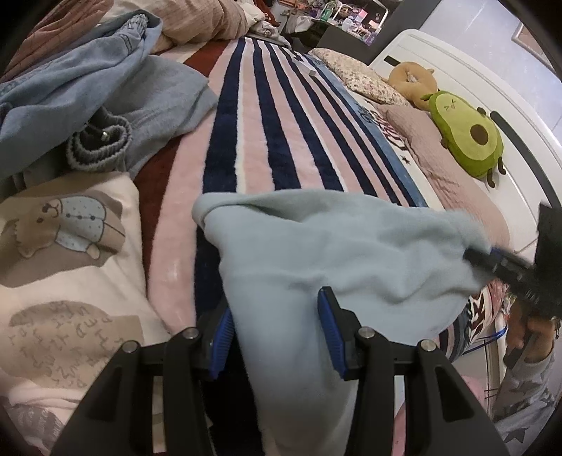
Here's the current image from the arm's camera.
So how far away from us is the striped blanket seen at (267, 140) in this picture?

About 26.5 cm

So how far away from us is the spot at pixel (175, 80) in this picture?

About 19.7 cm

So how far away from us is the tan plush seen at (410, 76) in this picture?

About 72.9 cm

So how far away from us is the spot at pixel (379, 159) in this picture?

About 39.9 cm

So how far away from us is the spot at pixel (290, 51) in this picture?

About 80.9 cm

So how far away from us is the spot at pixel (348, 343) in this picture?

About 7.3 cm

